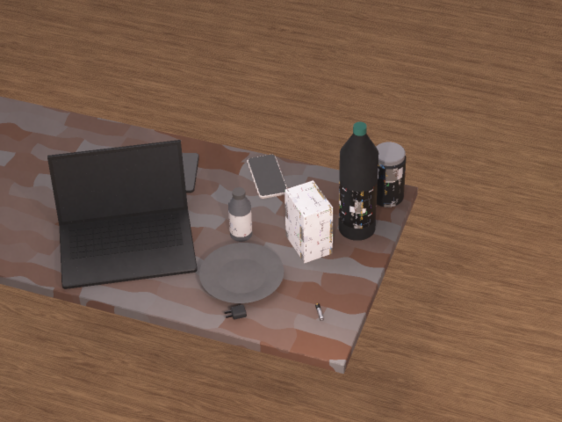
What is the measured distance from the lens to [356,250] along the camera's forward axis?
9.560 feet

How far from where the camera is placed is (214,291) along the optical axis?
280.8 centimetres

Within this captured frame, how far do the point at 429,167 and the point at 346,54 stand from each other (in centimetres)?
74.4

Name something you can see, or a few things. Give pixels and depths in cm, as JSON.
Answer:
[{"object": "plate", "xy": [241, 272], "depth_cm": 286.1}, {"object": "laptop", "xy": [122, 214], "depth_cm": 298.8}]

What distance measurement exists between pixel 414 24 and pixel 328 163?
0.939 m

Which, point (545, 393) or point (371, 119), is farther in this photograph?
point (371, 119)

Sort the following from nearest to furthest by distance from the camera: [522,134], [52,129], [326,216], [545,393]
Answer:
1. [326,216]
2. [52,129]
3. [545,393]
4. [522,134]

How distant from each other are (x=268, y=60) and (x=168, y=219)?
2.052 metres

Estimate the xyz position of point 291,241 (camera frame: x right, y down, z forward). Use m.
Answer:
(0.024, 0.071, 2.928)

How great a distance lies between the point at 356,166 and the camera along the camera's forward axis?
9.125 ft

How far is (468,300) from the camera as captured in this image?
396.6 cm

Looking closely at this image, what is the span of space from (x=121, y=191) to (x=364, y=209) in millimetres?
579

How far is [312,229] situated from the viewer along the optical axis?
9.265 feet

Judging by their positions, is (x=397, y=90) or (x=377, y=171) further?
(x=397, y=90)

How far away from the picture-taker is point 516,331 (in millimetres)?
3864

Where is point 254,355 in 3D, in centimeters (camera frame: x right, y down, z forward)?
(-8.2, 44.3, 381.6)

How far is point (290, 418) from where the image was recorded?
3639mm

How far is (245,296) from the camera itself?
2.797 metres
